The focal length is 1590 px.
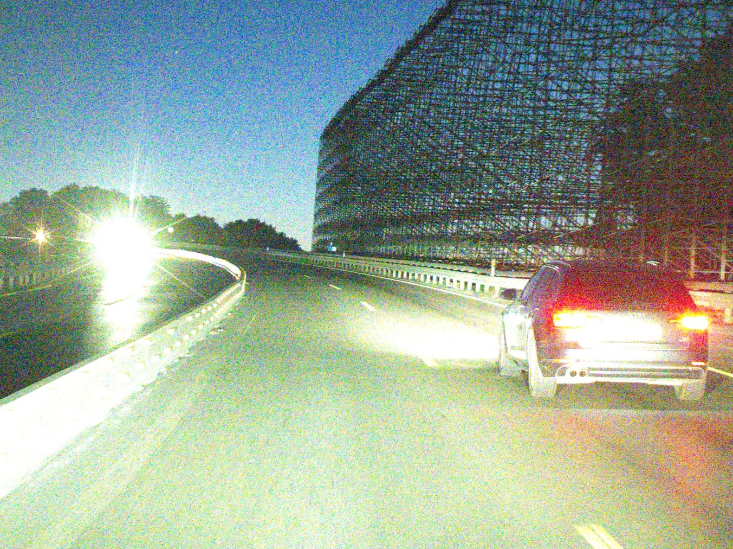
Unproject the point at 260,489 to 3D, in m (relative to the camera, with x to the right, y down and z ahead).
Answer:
(-0.68, 1.38, 10.25)

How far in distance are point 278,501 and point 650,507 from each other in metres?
2.31

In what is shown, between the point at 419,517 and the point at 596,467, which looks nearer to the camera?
the point at 419,517

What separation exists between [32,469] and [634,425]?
248 inches

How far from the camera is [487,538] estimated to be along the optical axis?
28.5 ft

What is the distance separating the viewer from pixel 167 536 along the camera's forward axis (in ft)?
28.0

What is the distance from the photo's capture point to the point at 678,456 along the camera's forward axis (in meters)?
12.4

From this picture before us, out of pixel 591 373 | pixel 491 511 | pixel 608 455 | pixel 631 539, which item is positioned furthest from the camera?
pixel 591 373

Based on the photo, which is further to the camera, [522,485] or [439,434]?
[439,434]

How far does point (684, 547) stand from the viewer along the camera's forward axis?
27.9 ft

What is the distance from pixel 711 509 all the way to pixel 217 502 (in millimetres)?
3027

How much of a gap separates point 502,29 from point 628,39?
828 inches

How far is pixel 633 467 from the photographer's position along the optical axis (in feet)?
38.0

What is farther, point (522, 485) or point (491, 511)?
point (522, 485)

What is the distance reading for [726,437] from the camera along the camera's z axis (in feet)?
44.9

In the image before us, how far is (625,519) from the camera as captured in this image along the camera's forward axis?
9425 mm

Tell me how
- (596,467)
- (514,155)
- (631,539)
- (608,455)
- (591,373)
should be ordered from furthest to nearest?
(514,155), (591,373), (608,455), (596,467), (631,539)

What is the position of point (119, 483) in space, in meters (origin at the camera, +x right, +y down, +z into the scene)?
(-1.62, 1.37, 10.45)

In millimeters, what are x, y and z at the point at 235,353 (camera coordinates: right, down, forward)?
(-1892, 1123, 22931)

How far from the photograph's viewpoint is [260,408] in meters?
15.2

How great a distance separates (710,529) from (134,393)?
7524 mm

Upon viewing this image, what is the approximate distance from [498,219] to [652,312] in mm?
60978

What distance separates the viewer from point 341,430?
44.3ft
